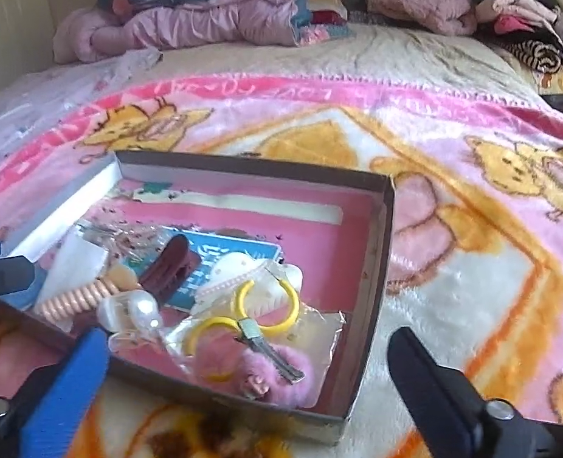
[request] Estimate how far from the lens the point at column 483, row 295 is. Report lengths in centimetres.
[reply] 24.7 cm
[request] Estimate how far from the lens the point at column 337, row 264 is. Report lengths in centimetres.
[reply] 28.7 cm
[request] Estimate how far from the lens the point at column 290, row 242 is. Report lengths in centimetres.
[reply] 30.9 cm
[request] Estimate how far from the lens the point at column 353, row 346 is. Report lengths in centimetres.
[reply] 22.4 cm
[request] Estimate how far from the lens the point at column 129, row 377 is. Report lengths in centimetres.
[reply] 19.2 cm
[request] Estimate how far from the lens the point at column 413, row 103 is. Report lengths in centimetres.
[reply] 57.8 cm
